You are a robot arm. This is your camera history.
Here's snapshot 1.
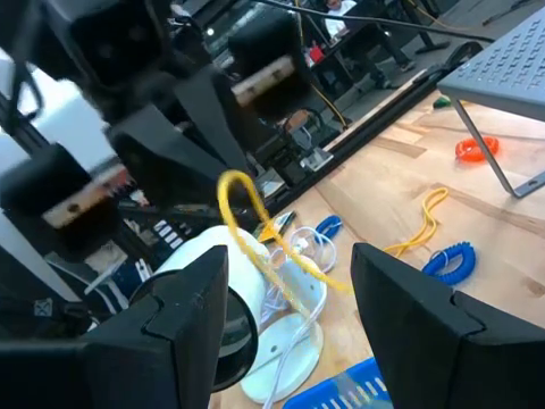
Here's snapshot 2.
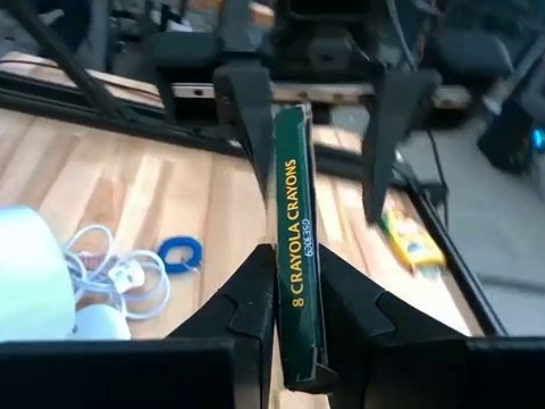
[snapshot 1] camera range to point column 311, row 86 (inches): 9.6
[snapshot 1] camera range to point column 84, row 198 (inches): 7.6
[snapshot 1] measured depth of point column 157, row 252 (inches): 31.8
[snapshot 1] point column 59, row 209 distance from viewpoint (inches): 7.4
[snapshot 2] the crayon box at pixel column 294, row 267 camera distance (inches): 3.5
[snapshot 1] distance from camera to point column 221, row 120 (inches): 7.2
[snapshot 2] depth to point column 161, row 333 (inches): 13.2
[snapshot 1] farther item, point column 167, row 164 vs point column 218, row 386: point column 218, row 386
